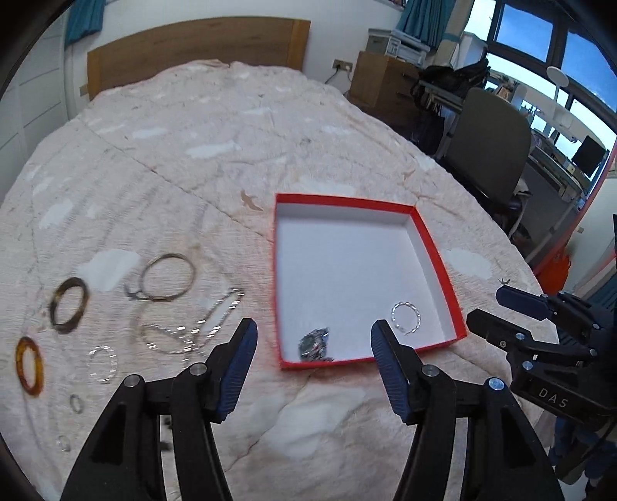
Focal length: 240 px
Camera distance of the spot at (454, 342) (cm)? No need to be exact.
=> 23 centimeters.
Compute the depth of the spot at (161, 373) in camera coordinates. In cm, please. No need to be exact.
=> Looks like 17 centimeters.
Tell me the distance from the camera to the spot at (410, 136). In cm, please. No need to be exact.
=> The depth is 151 centimeters.
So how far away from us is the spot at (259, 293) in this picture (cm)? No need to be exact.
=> Roughly 24 centimeters.
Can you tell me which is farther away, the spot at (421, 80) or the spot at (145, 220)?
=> I'd go with the spot at (421, 80).
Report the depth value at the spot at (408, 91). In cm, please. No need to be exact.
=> 129 centimeters from the camera.
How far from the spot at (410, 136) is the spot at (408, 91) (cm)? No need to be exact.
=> Best guess: 36 centimeters.
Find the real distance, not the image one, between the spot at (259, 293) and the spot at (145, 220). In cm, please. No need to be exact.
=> approx 21 centimeters
